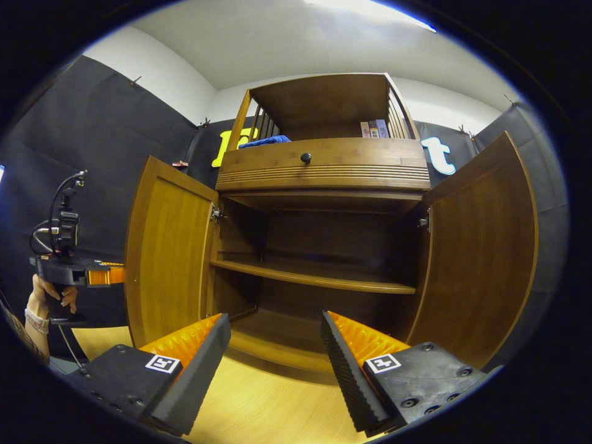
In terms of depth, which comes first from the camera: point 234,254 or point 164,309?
point 164,309
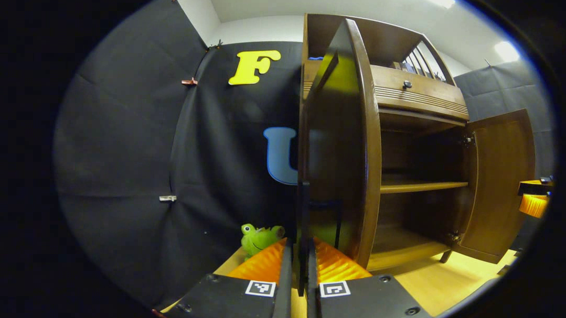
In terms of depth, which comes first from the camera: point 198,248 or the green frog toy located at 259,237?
green frog toy located at 259,237
